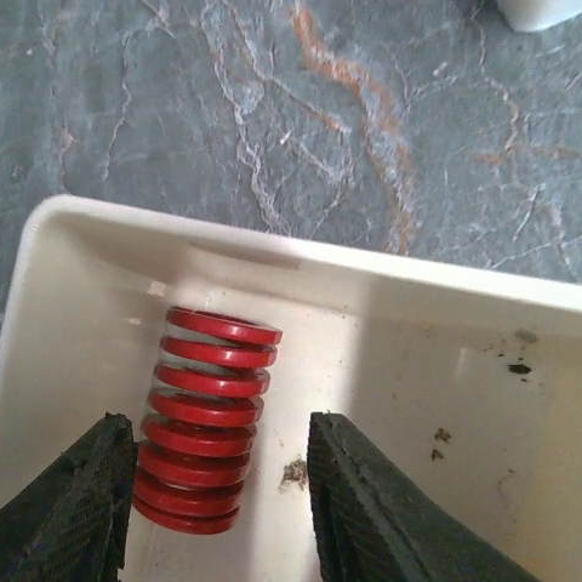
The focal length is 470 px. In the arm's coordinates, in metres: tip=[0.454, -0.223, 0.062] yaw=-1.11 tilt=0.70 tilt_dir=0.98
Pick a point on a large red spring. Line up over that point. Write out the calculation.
Large red spring: pixel (206, 418)
Going straight down, the gripper lands at: (271, 441)
Offset right in the image ≈ -0.010 m
Offset up in the image ≈ 0.007 m
Image right, in the arm's axes = (cos(yaw), sin(yaw)) = (cos(-1.11), sin(-1.11)) = (0.445, -0.896)
Image up, in the arm's axes = (-sin(yaw), cos(yaw)) = (0.896, 0.445)
Move = offset right × image right + offset up × image up = -0.010 × (0.445, -0.896) + 0.007 × (0.896, 0.445) = (0.002, 0.012) m
Target = tip + move = (0.454, -0.223) + (0.002, 0.012) = (0.456, -0.211) m
Distance to move = √(0.002² + 0.012²) = 0.012 m
Lined up to begin with (within 0.02 m)? 0.012 < 0.02, so yes
